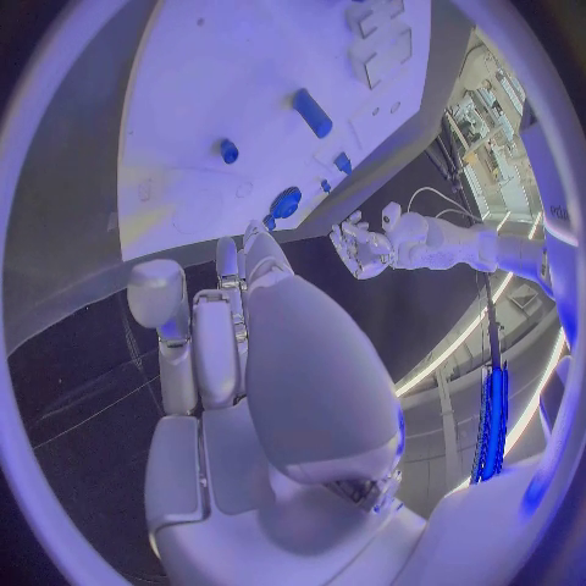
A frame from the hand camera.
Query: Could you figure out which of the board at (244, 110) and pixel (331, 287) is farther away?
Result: pixel (331, 287)
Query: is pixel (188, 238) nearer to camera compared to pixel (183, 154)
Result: no
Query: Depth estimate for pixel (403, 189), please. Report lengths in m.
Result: 0.582 m
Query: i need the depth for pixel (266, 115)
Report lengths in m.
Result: 0.118 m
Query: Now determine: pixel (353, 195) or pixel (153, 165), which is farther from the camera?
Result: pixel (353, 195)
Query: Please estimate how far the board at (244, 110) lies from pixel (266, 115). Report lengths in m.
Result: 0.024 m
